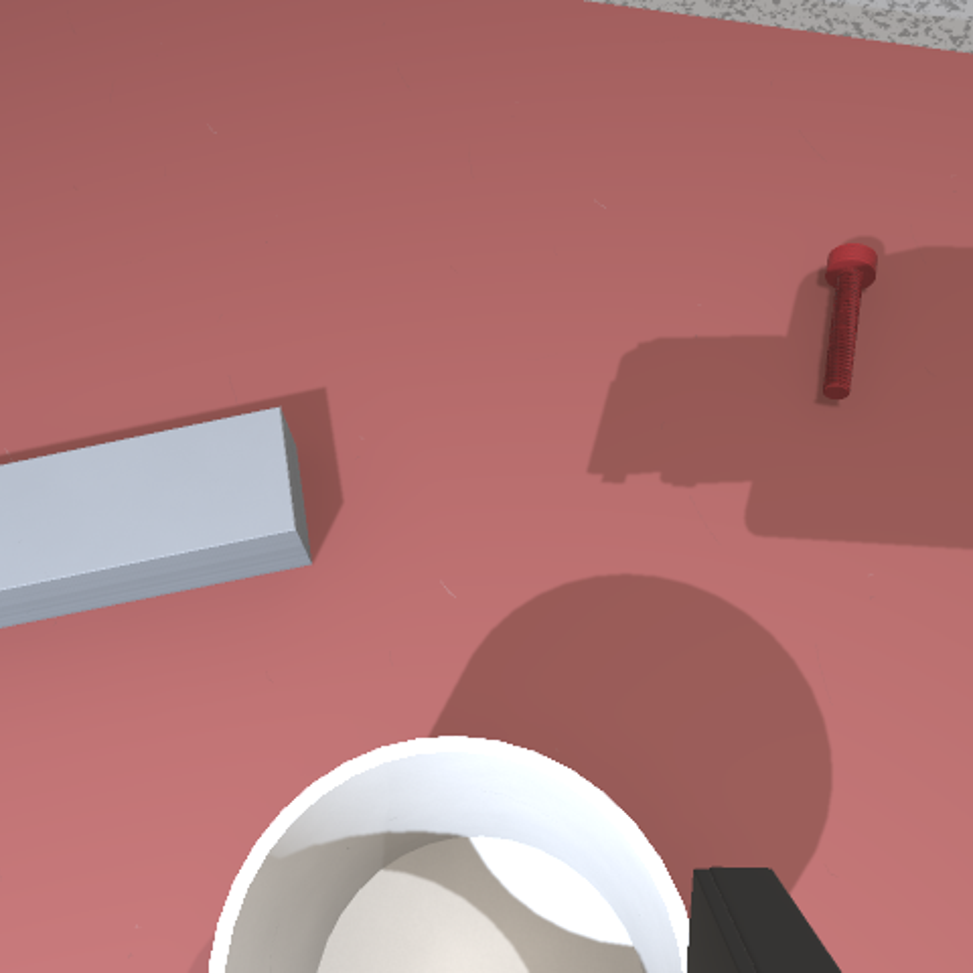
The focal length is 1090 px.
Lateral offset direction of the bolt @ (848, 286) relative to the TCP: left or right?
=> Right.
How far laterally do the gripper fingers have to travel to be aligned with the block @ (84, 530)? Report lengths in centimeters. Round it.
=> Left 9 cm.
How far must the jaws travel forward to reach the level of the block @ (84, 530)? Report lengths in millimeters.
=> Approximately 209 mm.
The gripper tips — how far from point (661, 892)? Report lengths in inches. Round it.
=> Approximately 4 in.
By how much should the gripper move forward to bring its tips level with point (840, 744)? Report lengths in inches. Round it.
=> Approximately 7 in.
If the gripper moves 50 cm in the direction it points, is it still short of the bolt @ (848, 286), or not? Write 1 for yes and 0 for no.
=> 0
